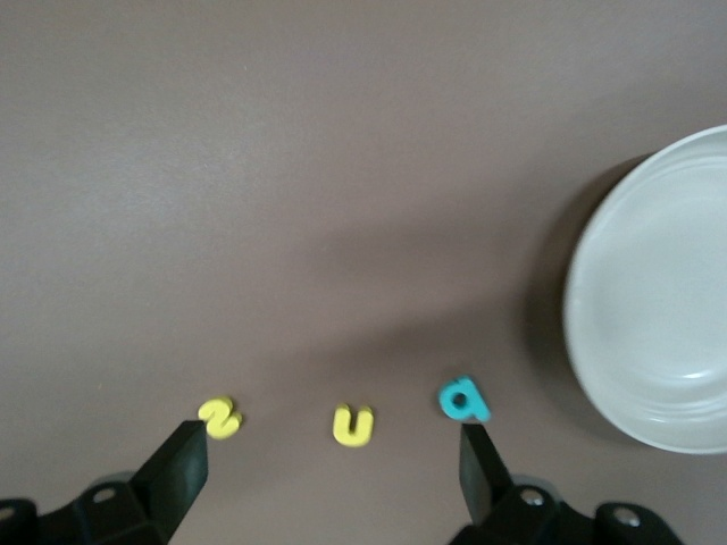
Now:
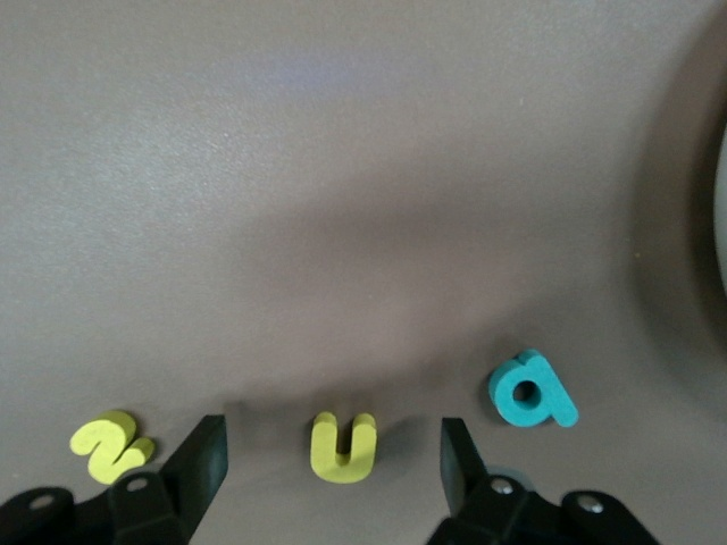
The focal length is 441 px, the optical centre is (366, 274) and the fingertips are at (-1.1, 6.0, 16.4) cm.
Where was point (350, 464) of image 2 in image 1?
[357, 435]
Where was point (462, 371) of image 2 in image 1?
[423, 384]
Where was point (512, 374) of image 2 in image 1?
[452, 388]
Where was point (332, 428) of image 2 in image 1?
[346, 412]
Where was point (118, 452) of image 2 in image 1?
[224, 419]
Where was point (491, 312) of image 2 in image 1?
[442, 352]
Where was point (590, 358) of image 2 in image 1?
[498, 381]
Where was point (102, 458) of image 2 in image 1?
[215, 422]
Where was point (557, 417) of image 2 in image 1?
[476, 415]
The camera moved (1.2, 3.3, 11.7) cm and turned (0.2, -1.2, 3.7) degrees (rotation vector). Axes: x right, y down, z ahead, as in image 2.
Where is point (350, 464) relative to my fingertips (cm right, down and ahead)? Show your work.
Same point in image 1: (357, 435)
Lens distortion: small
Corrected for the turn = (357, 435) rotated by (-0.2, 1.2, -3.7) degrees = (377, 437)
Shift in x = 377 - 350 = 27 px
Pixels from centre = 377 - 366 = 11 px
Depth = (focal length × move right - pixels from centre × move ahead) / shift = (441 × 1.2 - 11 × 11.7) / 27 = (529.2 - 128.7) / 27 = 400.5 / 27 = 14.8 cm
Right of the camera = (x - centre x) × depth / focal length = (350 - 366) × 14.8 / 441 = -0.5 cm
Down from the camera = (y - centre y) × depth / focal length = (464 - 274) × 14.8 / 441 = 6.4 cm
From the fingertips = (right, down, depth) - fingertips = (-0.5, 6.4, 14.8) - (-1.1, 6.0, 16.4) = (0.6, 0.4, -1.6) cm
Between the fingers? yes
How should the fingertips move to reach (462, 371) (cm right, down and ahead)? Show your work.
Same point in image 1: (423, 384)
Lens distortion: small
Corrected for the turn = (423, 384) rotated by (-0.2, 1.2, -3.7) degrees = (440, 382)
Shift in x = 440 - 462 = -22 px
Pixels from centre = 440 - 366 = 74 px
Depth = (focal length × move right - pixels from centre × move ahead) / shift = (441 × 1.2 - 74 × 11.7) / (-22) = (529.2 - 865.8) / (-22) = -336.6 / (-22) = 15.3 cm
Right of the camera = (x - centre x) × depth / focal length = (462 - 366) × 15.3 / 441 = 3.3 cm
Down from the camera = (y - centre y) × depth / focal length = (371 - 274) × 15.3 / 441 = 3.4 cm
From the fingertips = (right, down, depth) - fingertips = (3.3, 3.4, 15.3) - (-1.1, 6.0, 16.4) = (4.4, -2.6, -1.1) cm
Between the fingers? no
